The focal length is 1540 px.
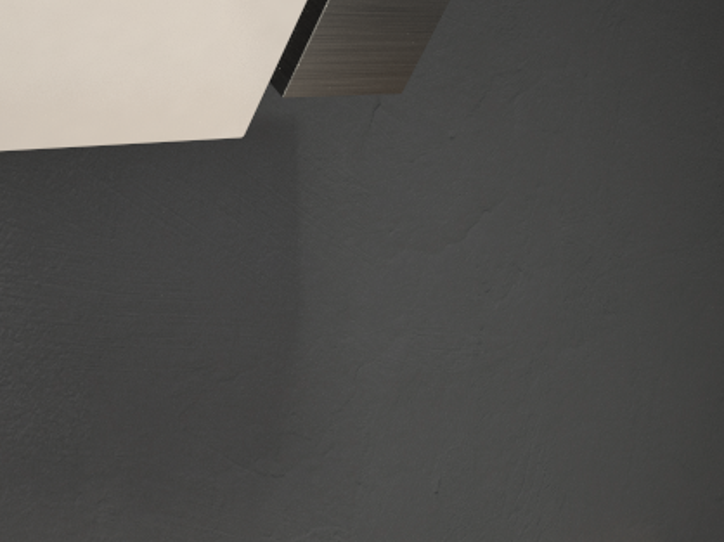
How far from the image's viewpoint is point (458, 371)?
96 centimetres

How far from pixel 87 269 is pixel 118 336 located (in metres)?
0.04

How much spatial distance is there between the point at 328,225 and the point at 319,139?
0.05 meters

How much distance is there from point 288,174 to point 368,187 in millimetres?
60

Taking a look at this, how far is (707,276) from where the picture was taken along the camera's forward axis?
1138 millimetres

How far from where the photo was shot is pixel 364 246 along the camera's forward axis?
0.90m

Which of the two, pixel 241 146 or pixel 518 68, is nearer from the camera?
pixel 241 146

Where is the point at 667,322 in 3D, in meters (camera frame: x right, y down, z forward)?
(0.22, 0.04, 1.11)

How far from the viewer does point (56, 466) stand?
0.78 m

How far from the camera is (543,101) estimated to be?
39.6 inches

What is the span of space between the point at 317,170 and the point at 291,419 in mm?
141

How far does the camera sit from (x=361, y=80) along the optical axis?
2.54 ft

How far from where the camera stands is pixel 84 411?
0.79 meters

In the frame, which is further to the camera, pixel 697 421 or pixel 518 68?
pixel 697 421

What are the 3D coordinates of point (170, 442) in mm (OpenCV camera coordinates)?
(-99, 89, 821)

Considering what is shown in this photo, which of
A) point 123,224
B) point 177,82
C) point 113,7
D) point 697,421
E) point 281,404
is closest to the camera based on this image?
point 113,7

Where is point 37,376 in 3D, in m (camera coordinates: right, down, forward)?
(-0.16, 0.05, 0.77)

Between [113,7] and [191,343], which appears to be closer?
[113,7]

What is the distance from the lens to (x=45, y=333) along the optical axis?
768 millimetres

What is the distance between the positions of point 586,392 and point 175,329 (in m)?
0.34

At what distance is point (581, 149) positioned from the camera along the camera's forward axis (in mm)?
1033

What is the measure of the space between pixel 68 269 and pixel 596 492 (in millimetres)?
446

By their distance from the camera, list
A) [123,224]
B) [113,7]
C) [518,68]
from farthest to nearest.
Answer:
[518,68] > [123,224] > [113,7]
